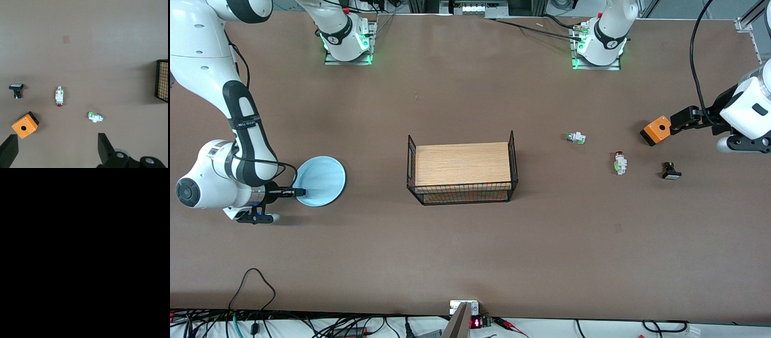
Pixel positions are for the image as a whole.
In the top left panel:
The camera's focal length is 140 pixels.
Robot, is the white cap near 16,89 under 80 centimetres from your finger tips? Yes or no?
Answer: Yes.
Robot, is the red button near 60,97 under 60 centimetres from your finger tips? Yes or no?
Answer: Yes.
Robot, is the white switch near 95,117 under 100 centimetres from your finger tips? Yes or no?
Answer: Yes.
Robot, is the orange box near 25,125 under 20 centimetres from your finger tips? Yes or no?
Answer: No.
